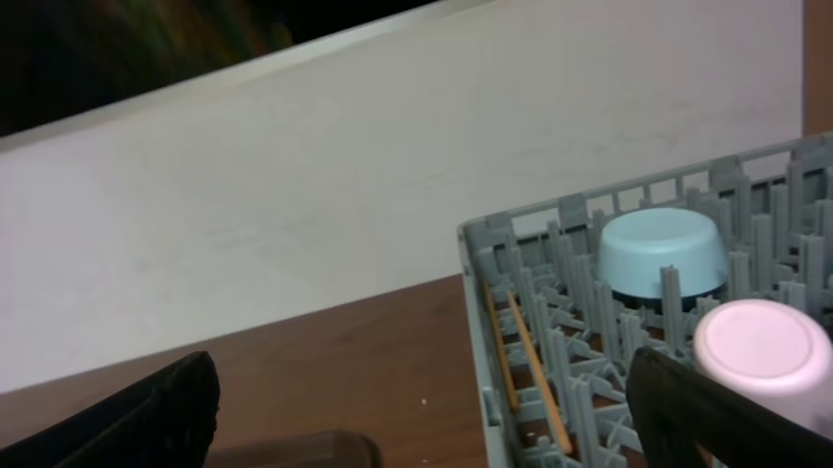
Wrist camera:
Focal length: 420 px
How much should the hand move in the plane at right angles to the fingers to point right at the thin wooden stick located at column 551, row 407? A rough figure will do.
You'd go 11 cm to the right and 19 cm down.
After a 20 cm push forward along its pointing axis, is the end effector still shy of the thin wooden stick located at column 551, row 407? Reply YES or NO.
NO.
